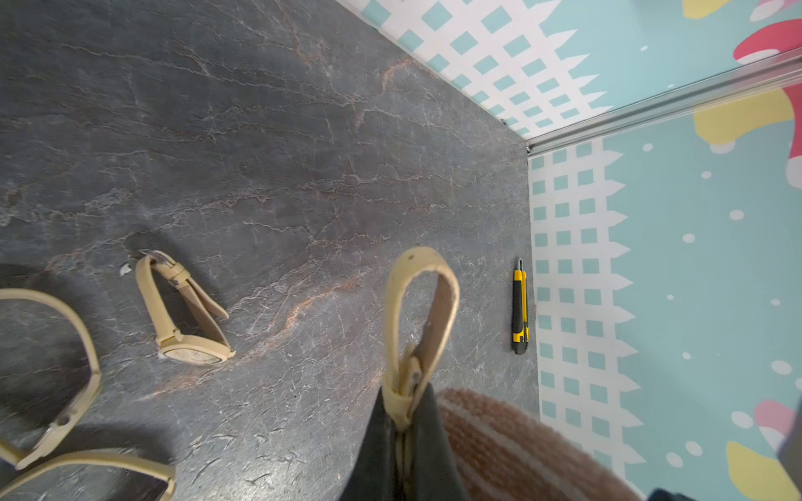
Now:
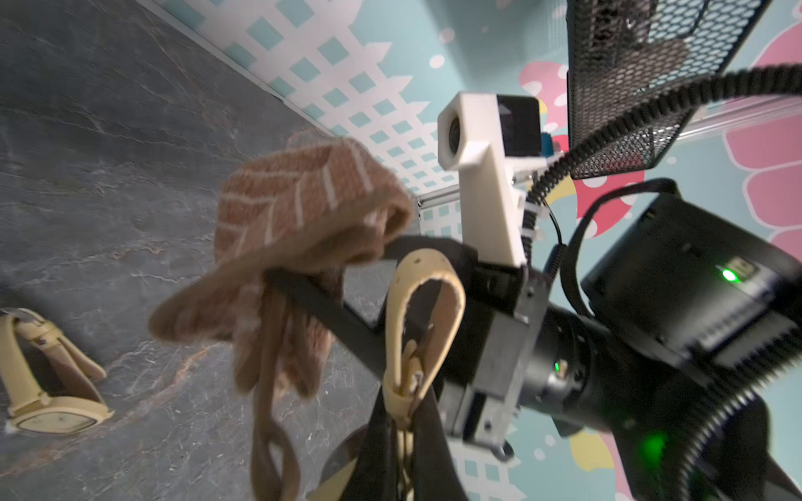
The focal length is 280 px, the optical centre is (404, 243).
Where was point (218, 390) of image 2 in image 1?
[323, 339]
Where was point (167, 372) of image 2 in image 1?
[279, 318]
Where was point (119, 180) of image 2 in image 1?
[226, 127]
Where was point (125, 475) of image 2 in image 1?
[251, 405]
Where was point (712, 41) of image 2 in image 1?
out of view
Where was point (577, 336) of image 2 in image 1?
moved
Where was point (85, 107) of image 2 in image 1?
[192, 49]
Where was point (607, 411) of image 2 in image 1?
out of view
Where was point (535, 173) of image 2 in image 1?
moved
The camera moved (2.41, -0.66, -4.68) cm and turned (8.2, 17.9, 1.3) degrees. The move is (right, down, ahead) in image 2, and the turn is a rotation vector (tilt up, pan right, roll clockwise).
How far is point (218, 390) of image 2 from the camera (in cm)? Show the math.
Match in image 1: (323, 339)
Lens distortion: small, but non-square pixels can throw off triangulation
Estimated depth ≈ 25.6 cm
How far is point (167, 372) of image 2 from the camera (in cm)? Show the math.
Match in image 1: (279, 318)
Lens distortion: small
With the camera's turn undone = (279, 318) rotated by (-8.2, -17.9, -1.3) degrees = (142, 392)
Disparity in x = 142 - 167 = -25 px
Pixels from centre = 142 - 404 = -262 px
Depth = (focal length × move right - pixels from centre × move ahead) / disparity = (280 × 2.41 - (-262) × (-4.68)) / (-25) = (674.8 - 1226.16) / (-25) = -551.36 / (-25) = 22.1 cm
